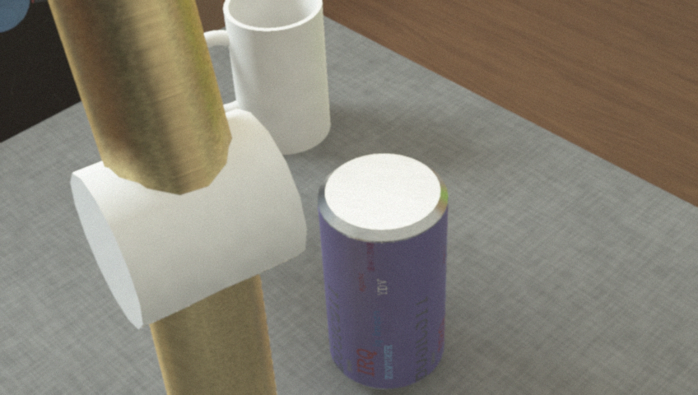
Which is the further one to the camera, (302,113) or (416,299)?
(302,113)

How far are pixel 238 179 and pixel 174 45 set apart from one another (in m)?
0.055

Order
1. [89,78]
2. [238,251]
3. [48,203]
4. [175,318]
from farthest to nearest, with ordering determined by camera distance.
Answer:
[48,203]
[175,318]
[238,251]
[89,78]

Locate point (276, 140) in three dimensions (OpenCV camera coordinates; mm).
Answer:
(-51, -40, 729)

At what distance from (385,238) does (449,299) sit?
14.3 cm

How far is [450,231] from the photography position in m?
0.671

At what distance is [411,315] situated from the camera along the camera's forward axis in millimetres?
536

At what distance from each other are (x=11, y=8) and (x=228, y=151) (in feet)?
0.918

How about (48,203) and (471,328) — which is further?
(48,203)

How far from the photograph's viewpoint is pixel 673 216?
673mm

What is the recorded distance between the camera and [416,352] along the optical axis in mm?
557

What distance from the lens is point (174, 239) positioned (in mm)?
367

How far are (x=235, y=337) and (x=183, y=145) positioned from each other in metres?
0.094

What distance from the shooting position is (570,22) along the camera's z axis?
2.296 metres

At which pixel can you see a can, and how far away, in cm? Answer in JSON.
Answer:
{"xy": [384, 268], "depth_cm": 50.9}

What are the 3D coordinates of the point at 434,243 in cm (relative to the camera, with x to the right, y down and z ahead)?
(4.2, 2.3, 51.3)

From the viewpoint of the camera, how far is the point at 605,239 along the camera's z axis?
2.163 feet

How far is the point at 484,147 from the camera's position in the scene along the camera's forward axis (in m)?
0.734
